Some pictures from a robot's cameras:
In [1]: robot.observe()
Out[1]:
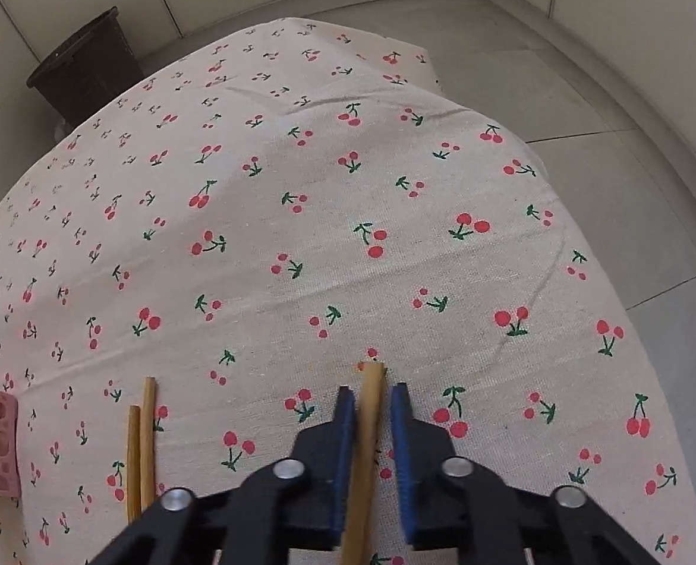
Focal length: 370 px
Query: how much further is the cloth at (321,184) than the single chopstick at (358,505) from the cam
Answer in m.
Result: 0.064
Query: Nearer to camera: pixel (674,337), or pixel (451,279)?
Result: pixel (451,279)
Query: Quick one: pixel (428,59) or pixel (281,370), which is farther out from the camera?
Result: pixel (428,59)
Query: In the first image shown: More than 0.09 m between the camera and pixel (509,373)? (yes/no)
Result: Yes.
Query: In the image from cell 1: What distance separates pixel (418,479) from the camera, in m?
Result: 0.074
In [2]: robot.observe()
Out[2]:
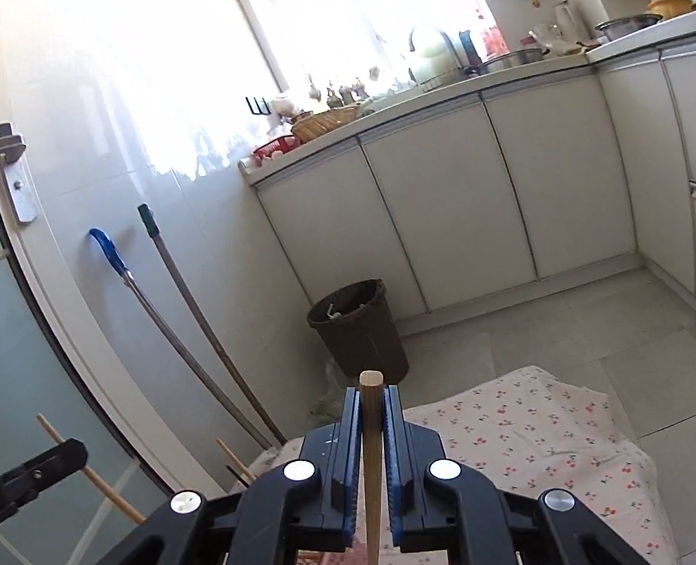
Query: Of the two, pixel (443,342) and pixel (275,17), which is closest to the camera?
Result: pixel (443,342)
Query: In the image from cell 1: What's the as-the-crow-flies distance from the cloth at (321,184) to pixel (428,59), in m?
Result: 0.204
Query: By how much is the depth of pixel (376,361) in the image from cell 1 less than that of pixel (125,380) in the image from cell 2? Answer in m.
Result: 0.350
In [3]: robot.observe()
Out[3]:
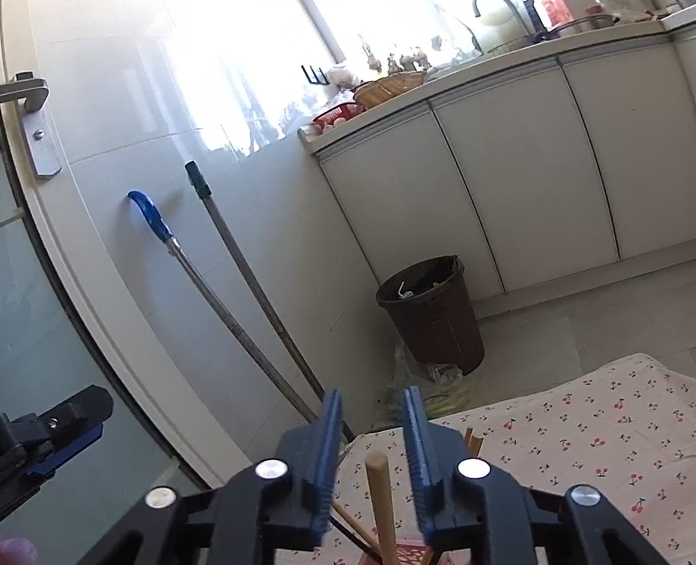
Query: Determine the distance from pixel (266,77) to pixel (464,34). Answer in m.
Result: 0.899
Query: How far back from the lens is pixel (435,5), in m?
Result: 1.296
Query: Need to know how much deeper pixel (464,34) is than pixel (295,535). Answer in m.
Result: 1.209
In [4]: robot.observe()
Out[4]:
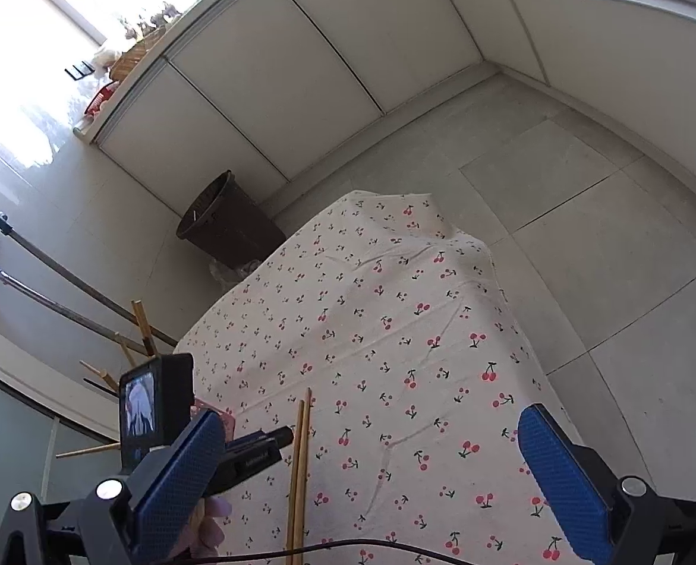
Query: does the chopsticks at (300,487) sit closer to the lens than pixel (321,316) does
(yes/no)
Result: Yes.
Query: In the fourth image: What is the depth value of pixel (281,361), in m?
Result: 0.447
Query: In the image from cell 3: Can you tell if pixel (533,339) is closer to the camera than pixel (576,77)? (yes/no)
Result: No.
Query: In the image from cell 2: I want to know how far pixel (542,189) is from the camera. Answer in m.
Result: 1.010
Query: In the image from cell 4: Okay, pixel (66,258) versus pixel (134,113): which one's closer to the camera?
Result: pixel (66,258)
